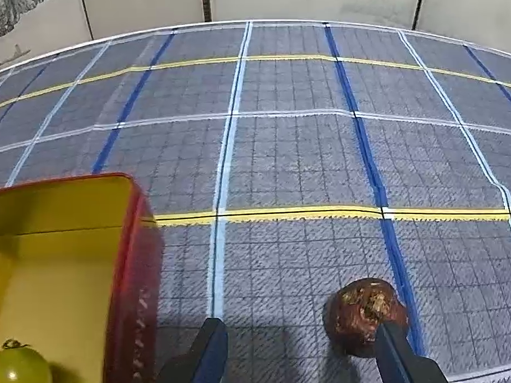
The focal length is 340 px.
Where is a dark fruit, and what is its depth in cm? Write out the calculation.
Pixel: (367, 303)
Edges: (332, 342), (394, 290)
Size in the image = √((394 − 332)² + (342 − 290)²) = 81 px
True size ≈ 3.9 cm
Distance from the camera = focal length × true size ÷ size in the image = 340 × 3.9 ÷ 81 = 16.4 cm
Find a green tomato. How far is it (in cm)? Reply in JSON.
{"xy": [19, 371], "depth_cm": 11.1}
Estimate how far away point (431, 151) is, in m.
0.25
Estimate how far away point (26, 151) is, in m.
0.24
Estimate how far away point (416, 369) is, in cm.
8.7
